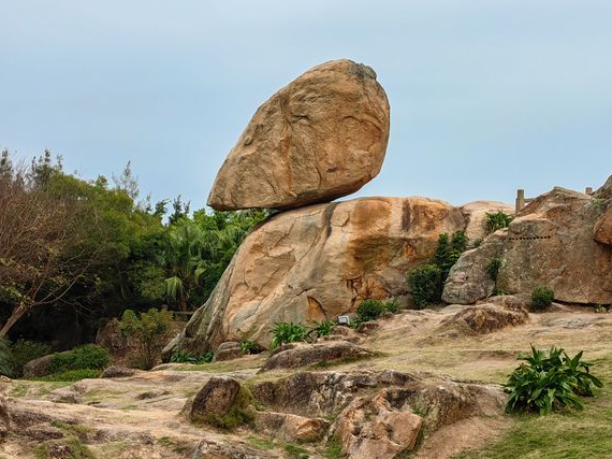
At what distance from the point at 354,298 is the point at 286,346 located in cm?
899

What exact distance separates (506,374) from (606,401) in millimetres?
2725

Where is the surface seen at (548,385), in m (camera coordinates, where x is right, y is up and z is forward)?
(3.94, -2.53, 16.00)

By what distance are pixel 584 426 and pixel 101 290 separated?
113 ft

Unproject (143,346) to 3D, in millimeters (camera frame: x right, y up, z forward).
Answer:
(-6330, -4554, 38084)

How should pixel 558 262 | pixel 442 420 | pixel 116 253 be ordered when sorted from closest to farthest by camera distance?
pixel 442 420
pixel 558 262
pixel 116 253

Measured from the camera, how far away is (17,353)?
135 ft

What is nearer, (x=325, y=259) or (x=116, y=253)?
(x=325, y=259)

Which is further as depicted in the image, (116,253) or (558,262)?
(116,253)

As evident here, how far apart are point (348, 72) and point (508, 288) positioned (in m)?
9.70

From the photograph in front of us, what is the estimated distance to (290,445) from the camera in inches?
586

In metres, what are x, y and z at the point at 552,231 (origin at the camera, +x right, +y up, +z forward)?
(7.92, -0.07, 31.57)

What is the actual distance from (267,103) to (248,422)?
21.6 meters

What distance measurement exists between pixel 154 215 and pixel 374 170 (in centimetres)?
2528

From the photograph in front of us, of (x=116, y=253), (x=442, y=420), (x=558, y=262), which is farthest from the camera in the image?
(x=116, y=253)

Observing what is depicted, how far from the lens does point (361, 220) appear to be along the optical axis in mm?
34017

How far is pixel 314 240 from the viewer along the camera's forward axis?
1366 inches

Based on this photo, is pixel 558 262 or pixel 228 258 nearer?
pixel 558 262

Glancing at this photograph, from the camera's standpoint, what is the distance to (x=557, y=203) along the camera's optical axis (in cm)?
3206

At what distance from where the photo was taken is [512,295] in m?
31.0

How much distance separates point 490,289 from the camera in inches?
1254

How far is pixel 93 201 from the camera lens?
46535mm

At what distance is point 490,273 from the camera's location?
32121mm
